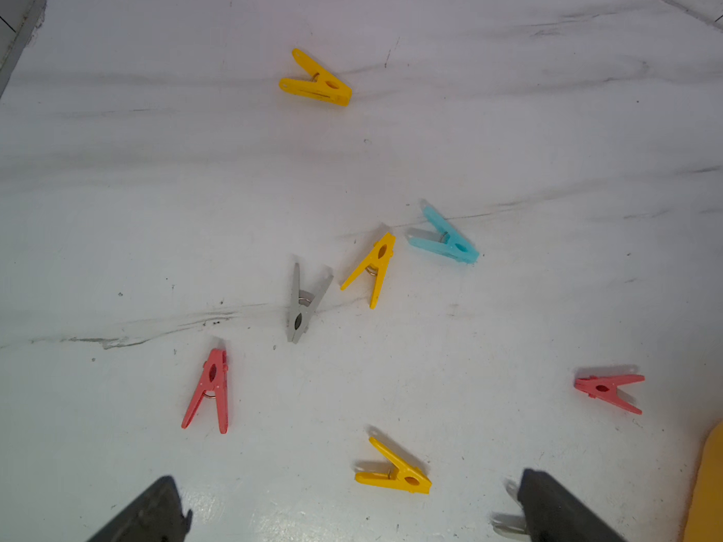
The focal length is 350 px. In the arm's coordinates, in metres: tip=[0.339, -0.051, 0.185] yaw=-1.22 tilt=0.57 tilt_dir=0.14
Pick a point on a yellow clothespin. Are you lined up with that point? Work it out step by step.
Yellow clothespin: pixel (324, 89)
Going straight down, the gripper lands at: (309, 381)
Offset right in the picture ≈ 0.010 m
Offset up in the picture ≈ 0.214 m
Picture right, in the arm's axes = (cos(yaw), sin(yaw)) = (cos(-1.22), sin(-1.22)) = (0.344, -0.939)
Picture up, in the arm's axes = (-sin(yaw), cos(yaw)) = (0.939, 0.344)
Move = offset right · picture right + offset up · picture up = 0.010 · (0.344, -0.939) + 0.214 · (0.939, 0.344) = (0.204, 0.064) m
Goal = tip + move = (0.339, -0.051) + (0.204, 0.064) = (0.543, 0.013) m
Distance to move = √(0.204² + 0.064²) = 0.214 m
Lined up (within 0.02 m)? 0.214 ≥ 0.02, so no
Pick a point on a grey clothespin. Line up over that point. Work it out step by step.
Grey clothespin: pixel (303, 300)
Going straight down, the gripper lands at: (309, 381)
Offset right in the picture ≈ -0.005 m
Offset up in the picture ≈ 0.058 m
Picture right, in the arm's axes = (cos(yaw), sin(yaw)) = (cos(-1.22), sin(-1.22)) = (0.344, -0.939)
Picture up, in the arm's axes = (-sin(yaw), cos(yaw)) = (0.939, 0.344)
Move = offset right · picture right + offset up · picture up = -0.005 · (0.344, -0.939) + 0.058 · (0.939, 0.344) = (0.053, 0.025) m
Goal = tip + move = (0.339, -0.051) + (0.053, 0.025) = (0.392, -0.026) m
Distance to move = √(0.053² + 0.025²) = 0.059 m
Lined up to begin with (within 0.02 m)? 0.059 ≥ 0.02, so no
